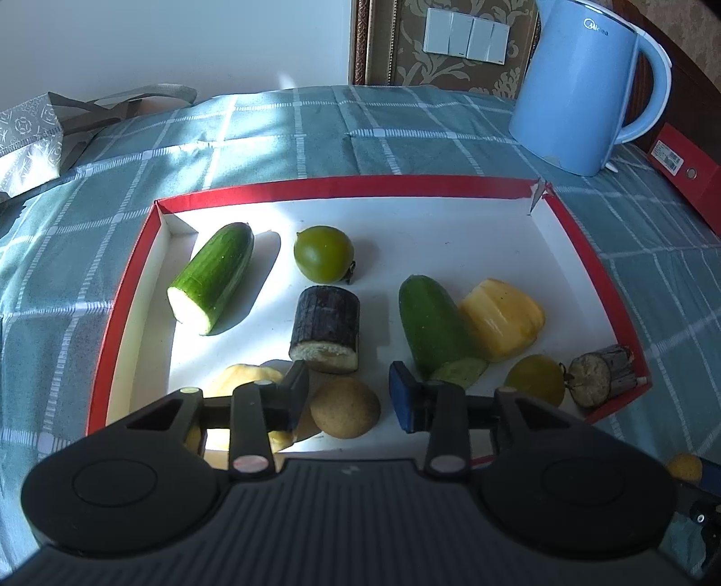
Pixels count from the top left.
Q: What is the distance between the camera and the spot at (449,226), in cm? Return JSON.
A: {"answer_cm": 24.7}
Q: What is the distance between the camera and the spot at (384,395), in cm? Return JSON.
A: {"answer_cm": 16.8}
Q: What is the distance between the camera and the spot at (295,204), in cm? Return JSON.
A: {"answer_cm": 23.8}
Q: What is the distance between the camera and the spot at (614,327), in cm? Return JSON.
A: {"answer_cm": 17.4}
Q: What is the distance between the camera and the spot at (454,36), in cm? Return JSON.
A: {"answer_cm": 45.6}
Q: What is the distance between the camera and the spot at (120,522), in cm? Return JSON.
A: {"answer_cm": 3.6}
